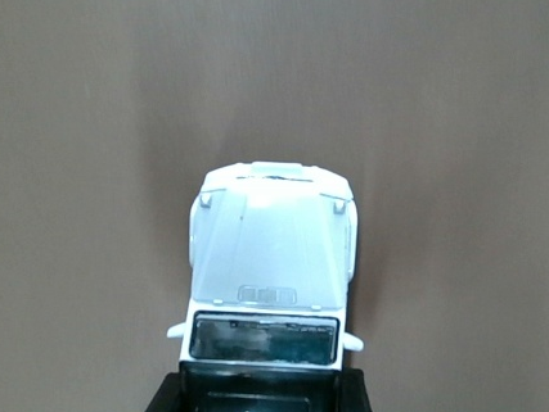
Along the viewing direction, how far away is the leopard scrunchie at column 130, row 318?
Not in this picture

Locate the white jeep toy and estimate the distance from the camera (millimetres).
column 269, row 268, 143 millimetres

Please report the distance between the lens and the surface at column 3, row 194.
Approx. 170 millimetres

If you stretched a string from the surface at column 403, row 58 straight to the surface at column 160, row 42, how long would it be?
Approx. 77 millimetres

